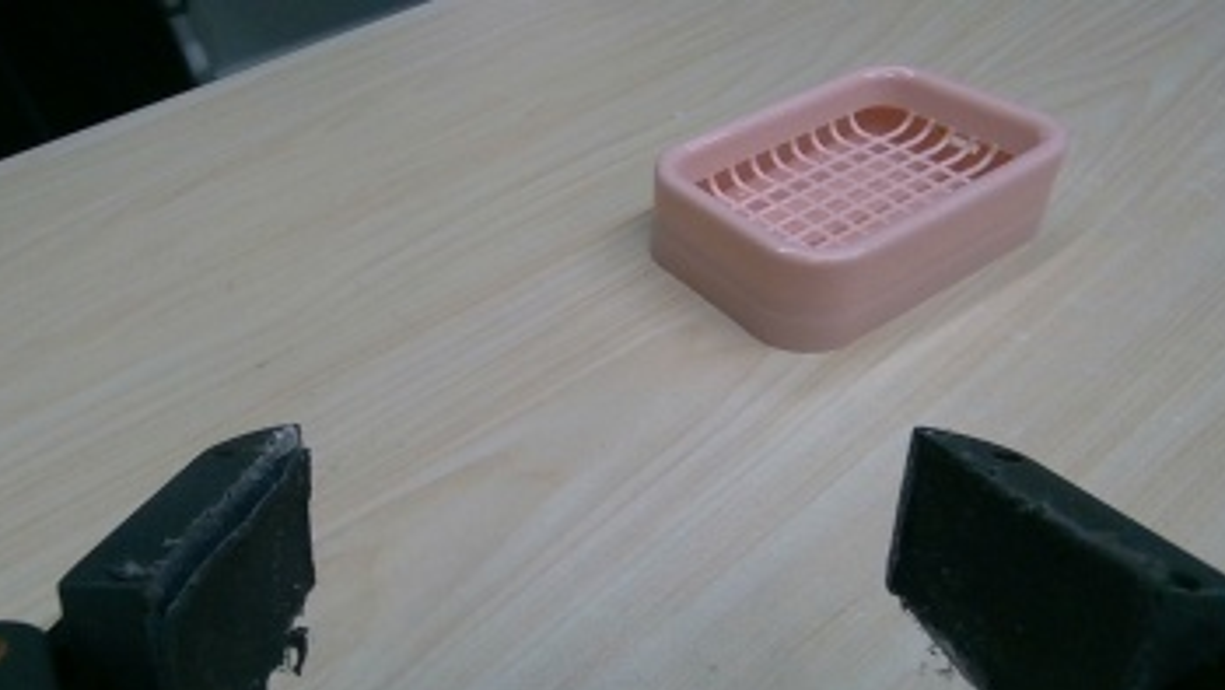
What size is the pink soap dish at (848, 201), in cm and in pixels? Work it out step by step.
Actual span ≈ 12.9 cm
Opposite edges: (682, 278), (1049, 123)
Span in pixels = √((1049 - 682)² + (278 - 123)²) = 398 px
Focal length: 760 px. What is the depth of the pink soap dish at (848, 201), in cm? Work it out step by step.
Distance from the camera = focal length · actual span / span in pixels = 760 · 12.9 / 398 = 24.6 cm
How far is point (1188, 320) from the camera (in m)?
0.23
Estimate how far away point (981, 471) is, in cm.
8.1
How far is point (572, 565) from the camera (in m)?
0.20
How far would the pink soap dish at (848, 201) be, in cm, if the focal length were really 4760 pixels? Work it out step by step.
Distance from the camera = focal length · actual span / span in pixels = 4760 · 12.9 / 398 = 154.3 cm
